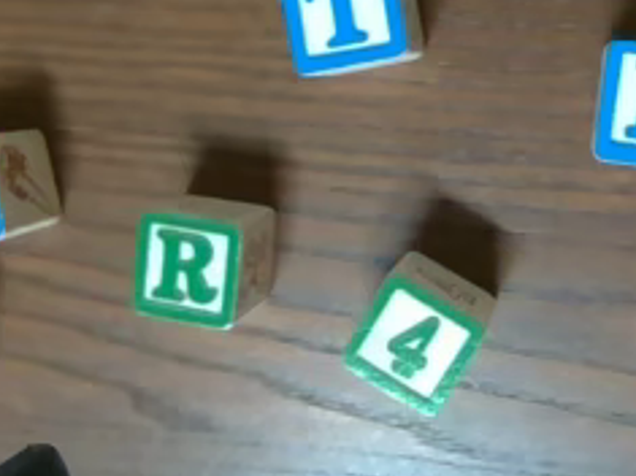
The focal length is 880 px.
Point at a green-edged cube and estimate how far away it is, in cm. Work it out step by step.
Pixel: (423, 331)
Edges: (374, 306), (470, 362)
Apparent size = √((470 − 374)² + (362 − 306)²) = 111 px
True size ≈ 2.9 cm
Depth = focal length × true size / apparent size = 880 × 2.9 / 111 = 23.0 cm
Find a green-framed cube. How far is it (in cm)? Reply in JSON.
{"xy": [207, 236], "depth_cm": 23.8}
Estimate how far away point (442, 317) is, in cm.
23.1
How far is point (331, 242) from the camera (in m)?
0.264
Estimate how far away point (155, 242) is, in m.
0.240
